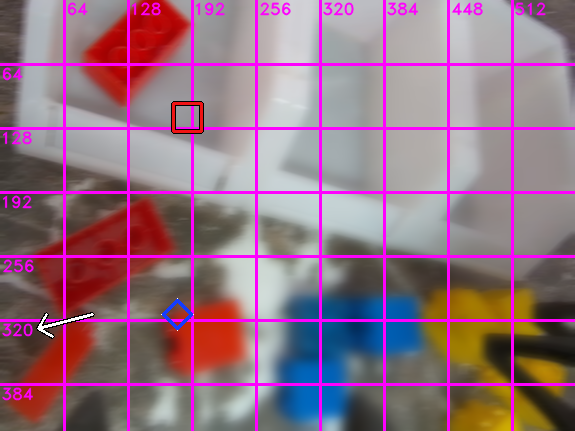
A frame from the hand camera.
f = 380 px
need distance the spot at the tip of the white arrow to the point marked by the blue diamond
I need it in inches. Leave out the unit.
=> 2.8
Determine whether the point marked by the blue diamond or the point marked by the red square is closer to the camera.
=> point marked by the blue diamond
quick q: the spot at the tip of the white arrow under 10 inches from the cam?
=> yes
